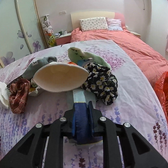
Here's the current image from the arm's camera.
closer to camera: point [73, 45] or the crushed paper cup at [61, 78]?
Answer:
The crushed paper cup at [61, 78]
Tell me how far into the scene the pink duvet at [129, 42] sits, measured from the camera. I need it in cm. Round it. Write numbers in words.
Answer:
One hundred two centimetres
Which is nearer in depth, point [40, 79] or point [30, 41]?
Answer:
Point [40, 79]
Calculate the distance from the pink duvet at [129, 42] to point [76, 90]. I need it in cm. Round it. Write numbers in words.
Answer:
One hundred thirty-five centimetres
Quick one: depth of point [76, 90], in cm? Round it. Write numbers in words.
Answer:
Thirteen centimetres
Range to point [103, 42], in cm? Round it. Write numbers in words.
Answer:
Thirty-six centimetres
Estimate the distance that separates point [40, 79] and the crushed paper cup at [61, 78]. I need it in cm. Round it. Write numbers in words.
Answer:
Three centimetres
